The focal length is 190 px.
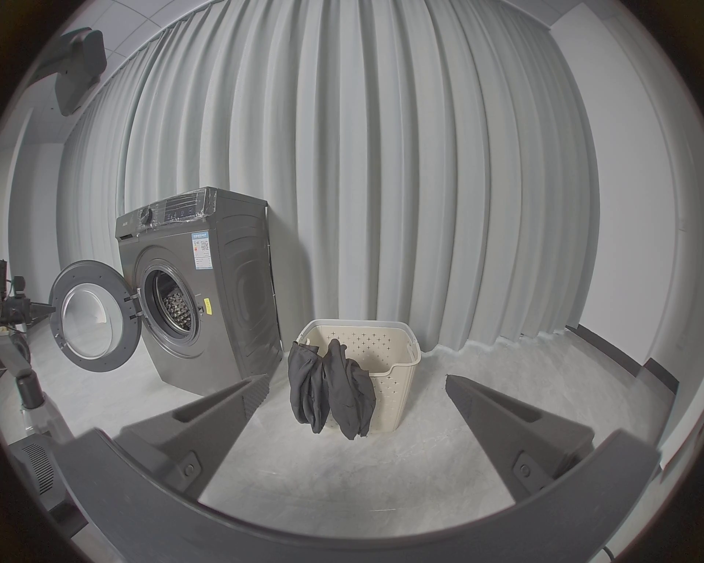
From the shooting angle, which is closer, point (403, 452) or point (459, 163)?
point (403, 452)

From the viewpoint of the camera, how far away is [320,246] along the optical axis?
0.888m

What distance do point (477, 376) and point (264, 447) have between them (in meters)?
1.034

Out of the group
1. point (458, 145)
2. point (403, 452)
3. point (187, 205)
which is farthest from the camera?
point (458, 145)

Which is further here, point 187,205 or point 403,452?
point 403,452

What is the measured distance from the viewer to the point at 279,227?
34.06 inches

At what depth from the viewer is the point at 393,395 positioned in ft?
1.710

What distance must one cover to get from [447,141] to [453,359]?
3.848 ft

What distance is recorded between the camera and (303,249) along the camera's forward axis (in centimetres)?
94.0

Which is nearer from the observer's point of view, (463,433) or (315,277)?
(463,433)

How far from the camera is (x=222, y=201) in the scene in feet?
1.626

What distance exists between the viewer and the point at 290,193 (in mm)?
858

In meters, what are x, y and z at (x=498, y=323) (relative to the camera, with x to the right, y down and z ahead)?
(0.914, 0.264, 0.997)

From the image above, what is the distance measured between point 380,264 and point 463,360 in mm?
758

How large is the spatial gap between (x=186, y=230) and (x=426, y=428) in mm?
1081

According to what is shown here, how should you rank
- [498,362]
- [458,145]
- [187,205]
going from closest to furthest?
1. [187,205]
2. [458,145]
3. [498,362]

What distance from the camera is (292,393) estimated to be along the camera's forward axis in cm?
46.2

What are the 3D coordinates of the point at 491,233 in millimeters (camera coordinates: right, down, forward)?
(758, -261, 876)

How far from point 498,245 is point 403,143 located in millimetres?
728

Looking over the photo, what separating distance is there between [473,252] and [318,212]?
80.0 centimetres

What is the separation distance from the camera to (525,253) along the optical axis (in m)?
0.853

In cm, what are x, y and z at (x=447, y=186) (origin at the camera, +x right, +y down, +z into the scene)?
(45.2, -45.3, 79.0)

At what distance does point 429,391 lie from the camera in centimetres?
77.9
